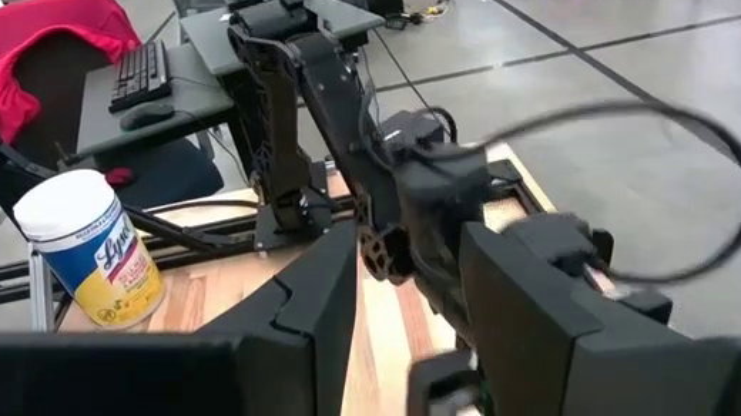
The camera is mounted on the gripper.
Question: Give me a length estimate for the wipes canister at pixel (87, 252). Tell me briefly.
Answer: It measures roughly 8.9in.

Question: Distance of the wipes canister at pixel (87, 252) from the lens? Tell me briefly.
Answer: Looks like 22.5in.

